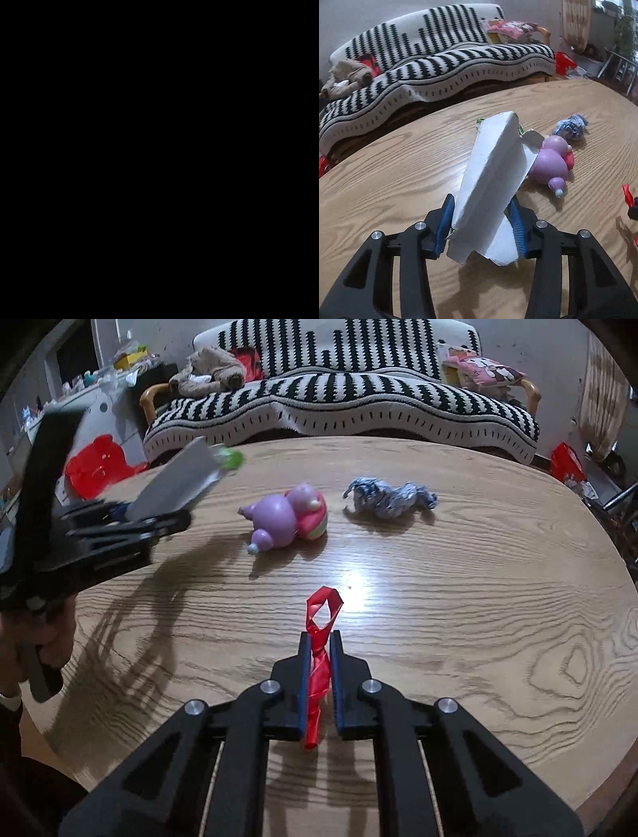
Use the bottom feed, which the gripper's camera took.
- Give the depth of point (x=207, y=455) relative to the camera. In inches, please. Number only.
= 6.3
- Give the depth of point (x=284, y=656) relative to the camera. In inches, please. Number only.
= 6.1
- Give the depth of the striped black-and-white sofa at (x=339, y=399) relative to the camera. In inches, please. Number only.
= 24.5
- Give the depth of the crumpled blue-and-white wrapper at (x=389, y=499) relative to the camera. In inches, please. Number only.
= 7.9
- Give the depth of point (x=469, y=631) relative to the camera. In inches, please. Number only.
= 6.0
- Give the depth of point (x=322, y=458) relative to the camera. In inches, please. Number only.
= 12.4
